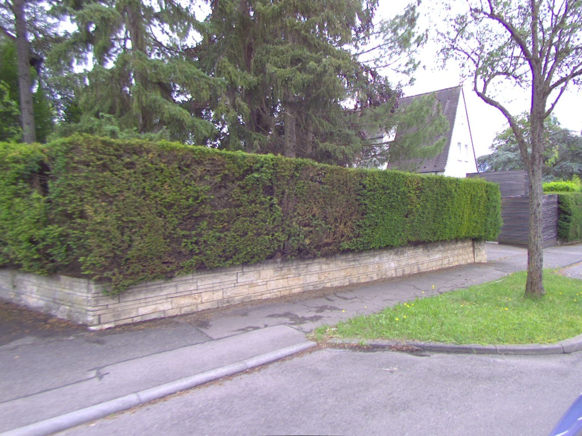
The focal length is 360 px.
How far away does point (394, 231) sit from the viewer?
307 inches

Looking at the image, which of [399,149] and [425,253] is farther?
[399,149]

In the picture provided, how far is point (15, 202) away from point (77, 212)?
107 cm

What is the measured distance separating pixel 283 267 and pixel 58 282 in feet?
10.7

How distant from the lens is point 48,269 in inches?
188

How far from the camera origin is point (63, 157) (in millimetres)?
4260

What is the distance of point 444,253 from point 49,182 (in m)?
9.16

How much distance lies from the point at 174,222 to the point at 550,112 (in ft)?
20.0

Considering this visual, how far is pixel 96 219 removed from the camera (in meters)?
4.22

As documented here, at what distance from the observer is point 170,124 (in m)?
6.56

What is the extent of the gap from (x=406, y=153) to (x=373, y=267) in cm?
726

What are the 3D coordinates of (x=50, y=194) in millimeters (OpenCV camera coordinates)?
(-2896, -278, 4447)

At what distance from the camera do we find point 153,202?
15.2ft

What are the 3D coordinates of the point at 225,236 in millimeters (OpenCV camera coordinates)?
(-955, 263, 5348)

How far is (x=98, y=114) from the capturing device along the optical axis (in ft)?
21.9

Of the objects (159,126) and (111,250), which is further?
(159,126)

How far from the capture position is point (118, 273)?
4.48 m

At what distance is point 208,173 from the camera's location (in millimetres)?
5412

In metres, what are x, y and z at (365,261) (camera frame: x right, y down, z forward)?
(1.62, 0.90, 7.78)

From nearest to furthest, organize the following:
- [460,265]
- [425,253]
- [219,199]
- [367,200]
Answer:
[219,199], [367,200], [425,253], [460,265]

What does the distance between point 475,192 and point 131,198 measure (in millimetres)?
9256

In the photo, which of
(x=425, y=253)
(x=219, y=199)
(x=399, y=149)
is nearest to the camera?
(x=219, y=199)

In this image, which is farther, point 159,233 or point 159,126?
point 159,126
